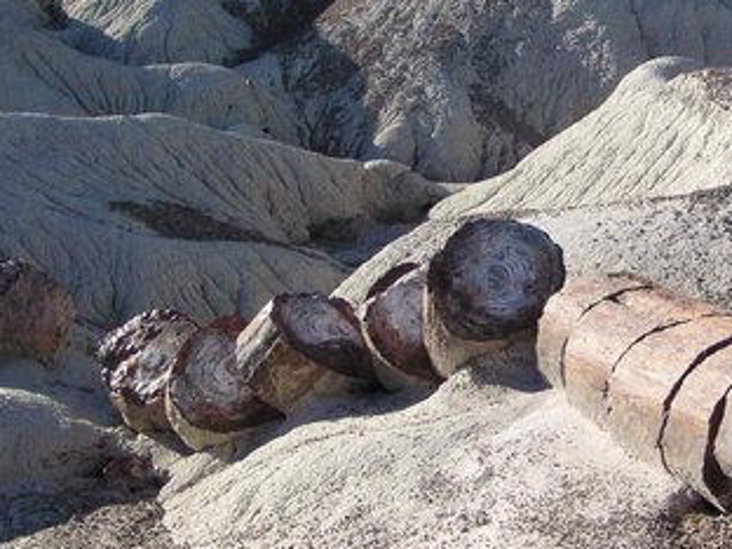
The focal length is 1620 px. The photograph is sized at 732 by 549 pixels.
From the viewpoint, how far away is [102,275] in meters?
24.5

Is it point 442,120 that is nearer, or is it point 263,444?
point 263,444

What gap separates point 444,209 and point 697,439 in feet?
55.2

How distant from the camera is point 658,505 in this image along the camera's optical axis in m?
11.9

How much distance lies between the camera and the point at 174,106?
118 ft

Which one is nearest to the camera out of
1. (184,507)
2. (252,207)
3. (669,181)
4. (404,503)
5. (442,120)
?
(404,503)

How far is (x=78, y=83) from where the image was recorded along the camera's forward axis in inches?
1509

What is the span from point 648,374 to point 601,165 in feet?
46.0

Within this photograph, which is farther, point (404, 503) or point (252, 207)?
point (252, 207)

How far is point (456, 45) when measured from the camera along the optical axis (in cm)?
3875

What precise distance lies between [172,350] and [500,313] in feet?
14.3

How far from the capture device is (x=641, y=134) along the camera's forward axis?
2575cm

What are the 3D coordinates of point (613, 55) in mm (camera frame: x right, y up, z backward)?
(5804, 5154, -37716)

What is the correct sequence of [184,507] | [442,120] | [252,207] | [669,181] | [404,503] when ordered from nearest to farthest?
[404,503]
[184,507]
[669,181]
[252,207]
[442,120]

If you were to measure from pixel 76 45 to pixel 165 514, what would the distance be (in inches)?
1115

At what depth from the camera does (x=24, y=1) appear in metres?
40.3

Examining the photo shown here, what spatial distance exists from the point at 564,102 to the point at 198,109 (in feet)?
27.5

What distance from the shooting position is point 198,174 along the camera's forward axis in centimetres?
2841

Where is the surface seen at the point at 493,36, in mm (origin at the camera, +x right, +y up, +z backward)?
(3064, 5722, -38764)

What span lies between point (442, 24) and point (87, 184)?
15.2m

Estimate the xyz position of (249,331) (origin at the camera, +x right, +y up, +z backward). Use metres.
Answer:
(-1.13, -0.56, -16.06)

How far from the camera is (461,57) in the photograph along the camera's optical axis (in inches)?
1513

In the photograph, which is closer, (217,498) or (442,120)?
(217,498)
